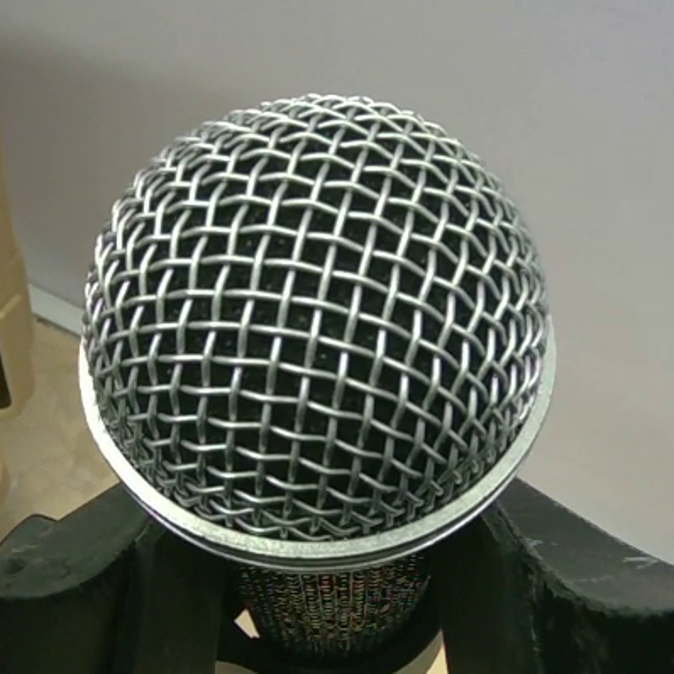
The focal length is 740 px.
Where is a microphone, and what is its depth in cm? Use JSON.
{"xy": [317, 324], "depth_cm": 7.6}
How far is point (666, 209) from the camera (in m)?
0.296
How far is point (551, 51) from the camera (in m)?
0.266
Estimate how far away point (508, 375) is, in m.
0.085
